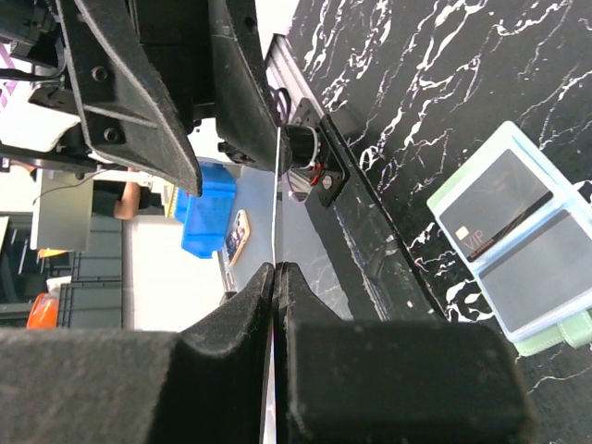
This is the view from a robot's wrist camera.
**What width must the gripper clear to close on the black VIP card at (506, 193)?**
Around 2.0 inches across.

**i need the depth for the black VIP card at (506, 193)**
Approximately 11.2 inches.

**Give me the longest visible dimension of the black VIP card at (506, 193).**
3.2 inches.

